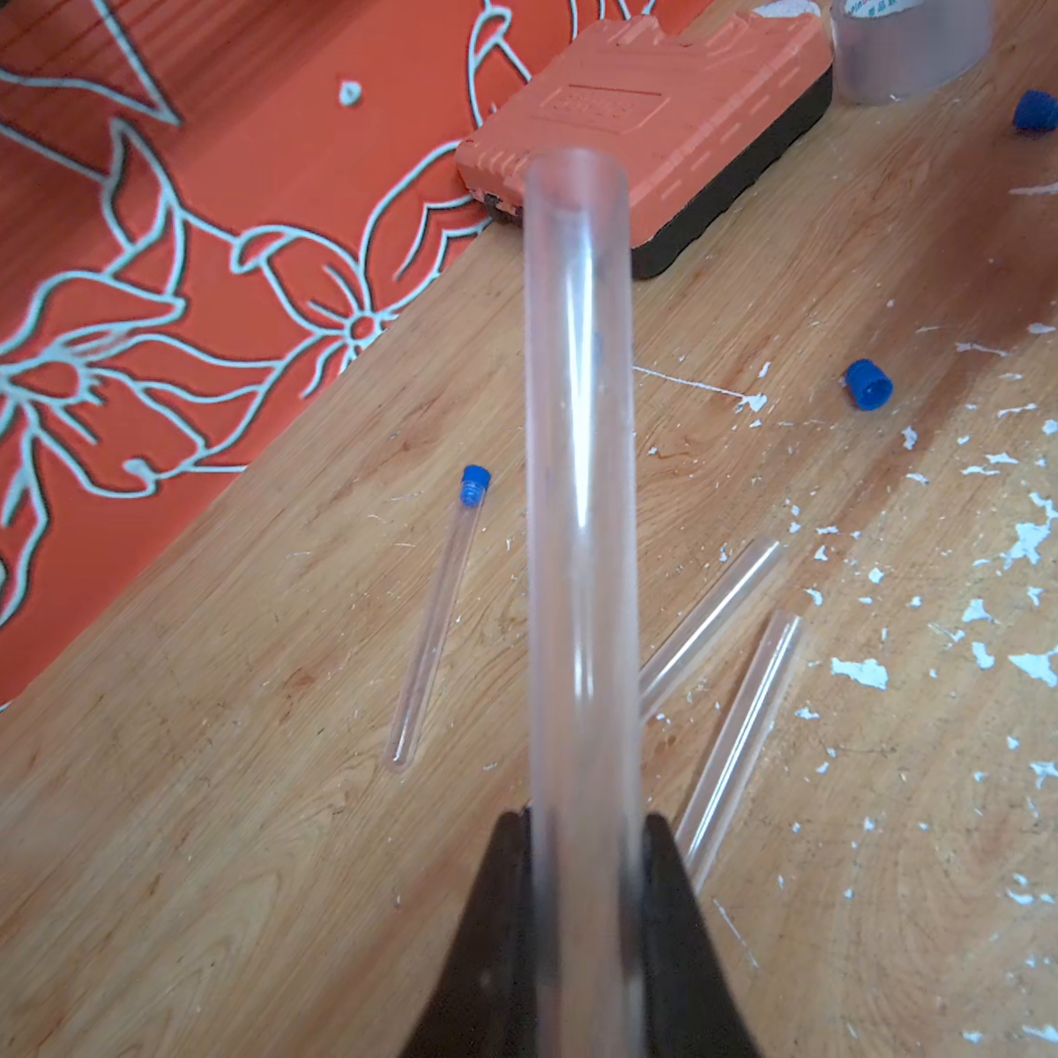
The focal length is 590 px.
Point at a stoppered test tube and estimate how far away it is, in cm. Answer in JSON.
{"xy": [473, 487], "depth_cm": 35.1}
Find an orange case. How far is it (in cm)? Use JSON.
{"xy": [644, 97], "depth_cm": 42.1}
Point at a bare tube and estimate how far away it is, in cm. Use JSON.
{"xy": [749, 721], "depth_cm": 22.6}
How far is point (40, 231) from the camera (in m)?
0.40
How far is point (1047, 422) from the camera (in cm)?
23.6
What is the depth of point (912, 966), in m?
0.17
